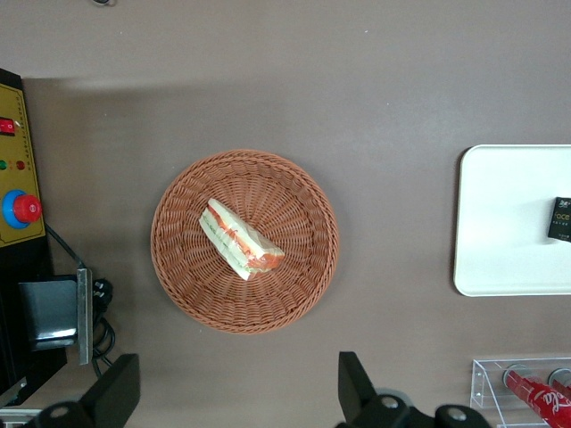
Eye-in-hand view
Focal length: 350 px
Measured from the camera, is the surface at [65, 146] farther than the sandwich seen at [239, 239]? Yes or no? Yes
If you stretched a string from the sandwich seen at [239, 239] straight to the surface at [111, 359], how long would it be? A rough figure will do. Roughly 36 centimeters.
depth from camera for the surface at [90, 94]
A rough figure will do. About 56 centimeters.
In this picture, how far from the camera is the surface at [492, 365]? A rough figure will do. 64 centimeters.
